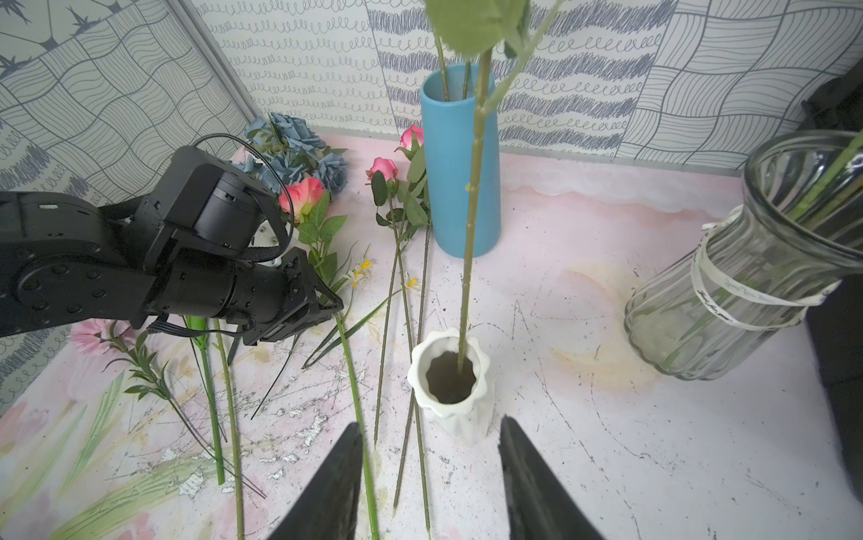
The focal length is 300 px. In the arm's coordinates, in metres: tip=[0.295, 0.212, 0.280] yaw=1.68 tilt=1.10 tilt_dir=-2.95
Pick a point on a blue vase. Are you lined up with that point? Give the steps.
Blue vase: at (460, 172)
Where the gripper would land if it went straight down: (468, 482)
Error right in the picture ≈ 0.015 m, ignoring height (the point only appears left of the landing spot because of the viewpoint)
Error up in the picture ≈ 0.245 m
Picture right, in the arm's axes = (cos(yaw), sin(yaw)) = (cos(1.68), sin(1.68)) = (-0.109, 0.994)
Picture up, in the arm's axes = (-sin(yaw), cos(yaw)) = (-0.994, -0.109)
Move = error right * picture right + error up * picture up = 0.015 * (-0.109, 0.994) + 0.245 * (-0.994, -0.109) = (-0.245, -0.012) m
Goal = tip + move = (0.295, 0.212) + (-0.245, -0.012) = (0.050, 0.200) m
Distance to move = sqrt((-0.245)^2 + (-0.012)^2) = 0.245 m
Lined up (within 0.02 m)? 0.245 >= 0.02, so no
